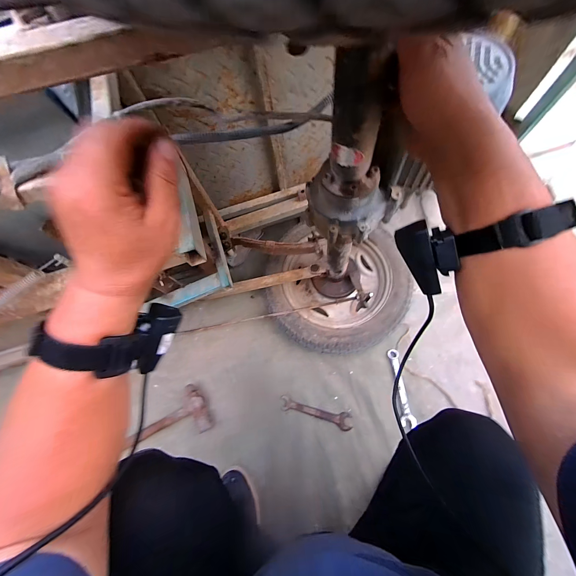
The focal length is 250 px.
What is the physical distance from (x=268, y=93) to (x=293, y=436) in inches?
31.91

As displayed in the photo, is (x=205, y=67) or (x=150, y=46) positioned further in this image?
(x=205, y=67)

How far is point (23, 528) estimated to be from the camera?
0.17 metres

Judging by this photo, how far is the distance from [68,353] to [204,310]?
63.9 cm

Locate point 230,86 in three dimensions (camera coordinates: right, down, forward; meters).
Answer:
(-0.117, -0.410, 0.513)

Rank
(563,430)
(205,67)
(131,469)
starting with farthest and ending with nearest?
(205,67) > (131,469) > (563,430)

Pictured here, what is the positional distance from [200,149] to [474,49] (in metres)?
0.56

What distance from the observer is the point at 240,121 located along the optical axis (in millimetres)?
585

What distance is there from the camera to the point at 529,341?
0.19m

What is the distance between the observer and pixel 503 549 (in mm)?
281

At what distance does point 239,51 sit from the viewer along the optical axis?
0.46 meters

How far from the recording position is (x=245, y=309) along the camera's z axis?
33.58 inches

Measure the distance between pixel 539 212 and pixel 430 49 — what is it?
143mm

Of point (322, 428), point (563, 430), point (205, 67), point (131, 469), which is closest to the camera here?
point (563, 430)

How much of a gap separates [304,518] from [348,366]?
14.33 inches

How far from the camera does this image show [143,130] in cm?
17.2

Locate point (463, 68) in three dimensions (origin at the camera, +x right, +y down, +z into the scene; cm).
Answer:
(12.8, -16.0, 18.4)

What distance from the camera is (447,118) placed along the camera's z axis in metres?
0.20

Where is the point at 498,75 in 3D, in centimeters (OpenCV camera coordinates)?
(22.4, -22.5, 26.8)

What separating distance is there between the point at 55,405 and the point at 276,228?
835 millimetres

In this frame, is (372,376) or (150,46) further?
(372,376)

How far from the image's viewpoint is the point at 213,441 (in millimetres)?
660
